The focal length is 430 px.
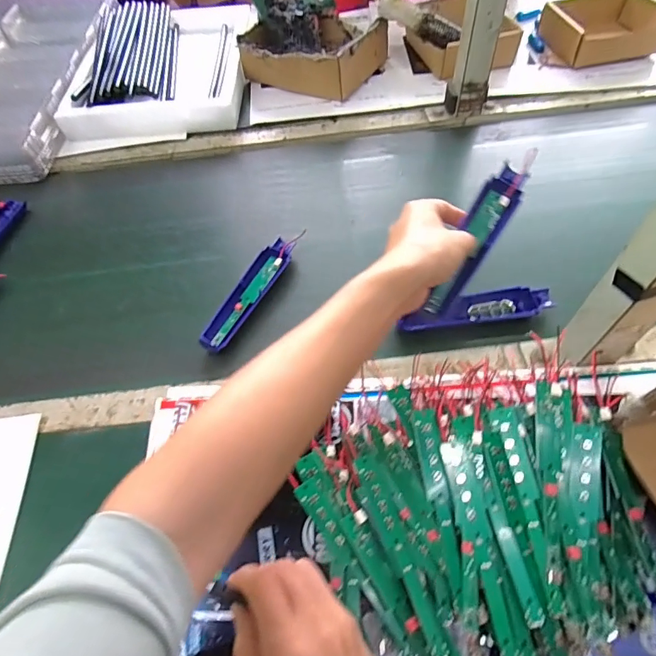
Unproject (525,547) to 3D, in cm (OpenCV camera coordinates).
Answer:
(14.0, 15.6, 31.2)

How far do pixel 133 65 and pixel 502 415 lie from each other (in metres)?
0.826

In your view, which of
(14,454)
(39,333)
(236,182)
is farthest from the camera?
(236,182)

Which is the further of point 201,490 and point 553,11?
point 553,11

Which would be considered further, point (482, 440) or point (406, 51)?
point (406, 51)

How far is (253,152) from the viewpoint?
0.675 metres

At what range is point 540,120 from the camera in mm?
692

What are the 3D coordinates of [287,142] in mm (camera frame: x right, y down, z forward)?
(-64, -295, 685)

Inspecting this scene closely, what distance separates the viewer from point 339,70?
67.7 cm

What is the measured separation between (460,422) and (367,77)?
2.144ft

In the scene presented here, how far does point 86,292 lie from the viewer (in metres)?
0.552

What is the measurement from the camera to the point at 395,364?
454mm

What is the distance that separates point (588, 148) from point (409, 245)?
48.0cm

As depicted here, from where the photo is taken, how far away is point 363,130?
2.288 ft

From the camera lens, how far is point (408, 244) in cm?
33.5

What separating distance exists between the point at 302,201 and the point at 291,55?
27.0cm

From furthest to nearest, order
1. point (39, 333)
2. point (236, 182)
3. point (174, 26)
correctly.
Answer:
point (174, 26)
point (236, 182)
point (39, 333)

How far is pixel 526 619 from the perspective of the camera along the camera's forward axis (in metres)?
0.291

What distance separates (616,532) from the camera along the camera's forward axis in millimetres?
337

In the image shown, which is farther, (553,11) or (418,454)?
(553,11)

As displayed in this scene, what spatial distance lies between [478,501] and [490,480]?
0.058 ft

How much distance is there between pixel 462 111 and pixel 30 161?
2.164 feet

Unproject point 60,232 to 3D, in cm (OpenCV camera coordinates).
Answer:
(-37.0, -13.2, 59.5)
